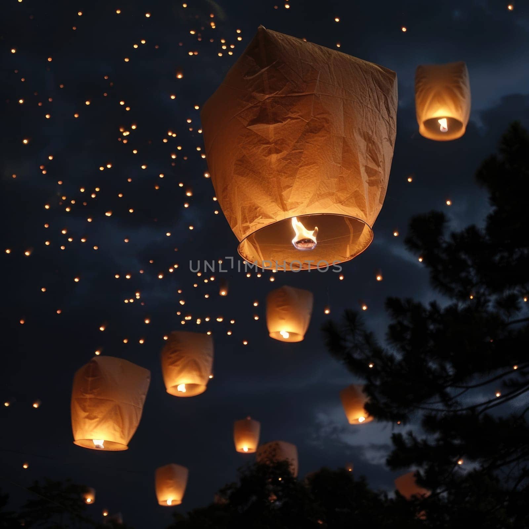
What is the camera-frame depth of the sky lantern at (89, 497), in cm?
1075.8
